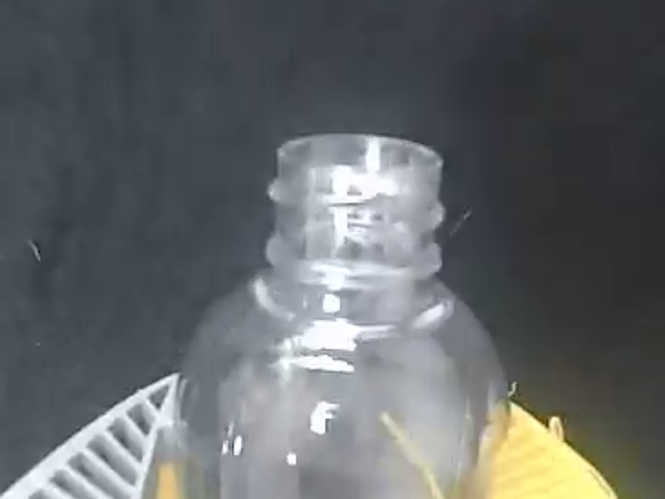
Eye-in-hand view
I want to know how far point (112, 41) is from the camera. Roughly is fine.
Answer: roughly 14 cm
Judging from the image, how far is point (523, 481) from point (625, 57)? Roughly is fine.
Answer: roughly 7 cm
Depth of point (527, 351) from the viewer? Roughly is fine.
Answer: roughly 16 cm
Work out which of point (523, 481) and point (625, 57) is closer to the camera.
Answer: point (523, 481)
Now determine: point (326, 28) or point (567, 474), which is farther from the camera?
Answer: point (326, 28)
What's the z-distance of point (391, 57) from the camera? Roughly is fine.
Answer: roughly 14 cm
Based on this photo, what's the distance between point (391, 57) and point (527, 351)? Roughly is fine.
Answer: roughly 6 cm
